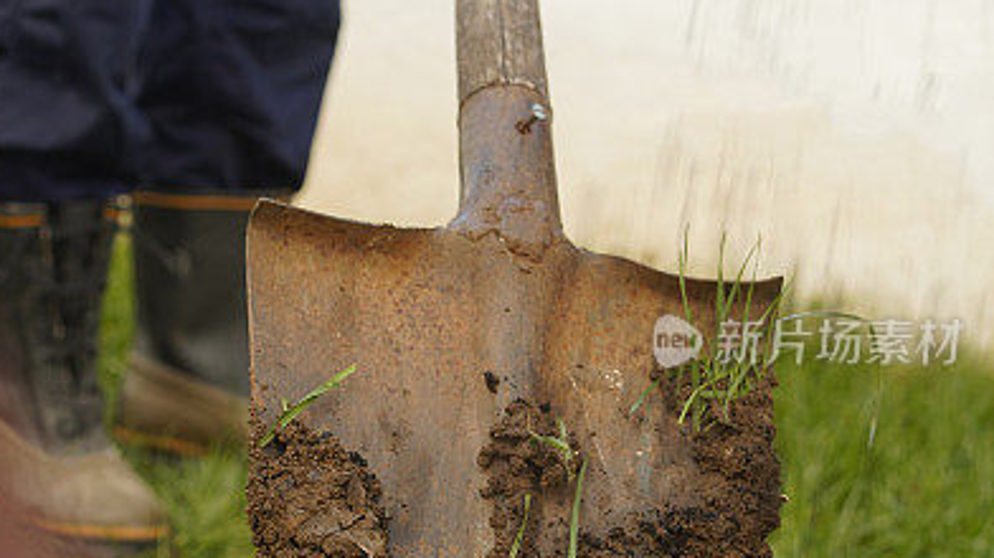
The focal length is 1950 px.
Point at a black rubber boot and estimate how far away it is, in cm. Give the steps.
Pixel: (51, 369)
Endpoints: (16, 206), (87, 541)
Size in the image = √((87 - 16)² + (541 - 206)²) = 342 px
Real size ≈ 25.9 cm
Distance = focal length · real size / size in the image = 1950 · 25.9 / 342 = 147.7 cm
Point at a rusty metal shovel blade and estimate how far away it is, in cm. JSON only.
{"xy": [500, 531], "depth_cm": 98.0}
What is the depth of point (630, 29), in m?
0.960
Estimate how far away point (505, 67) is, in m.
1.026
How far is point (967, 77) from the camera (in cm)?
94.6
